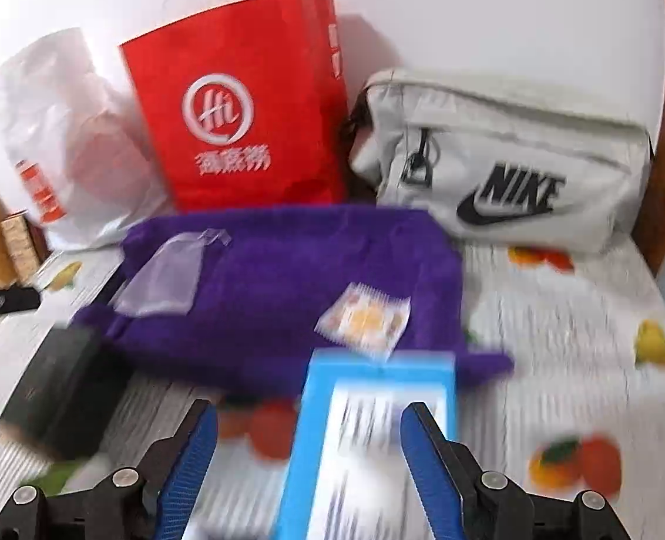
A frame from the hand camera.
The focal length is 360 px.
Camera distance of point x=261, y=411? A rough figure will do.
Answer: Close to 0.25 m.
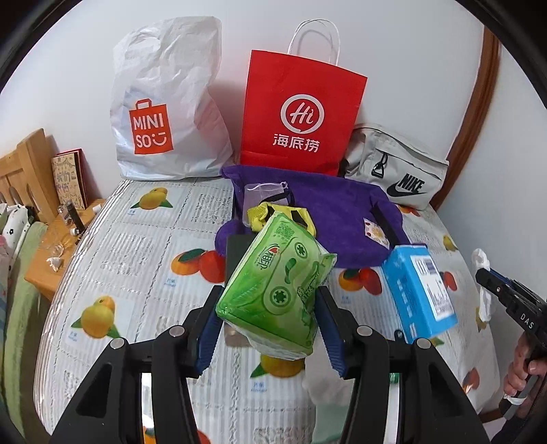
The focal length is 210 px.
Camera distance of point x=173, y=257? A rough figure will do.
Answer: Close to 0.28 m.
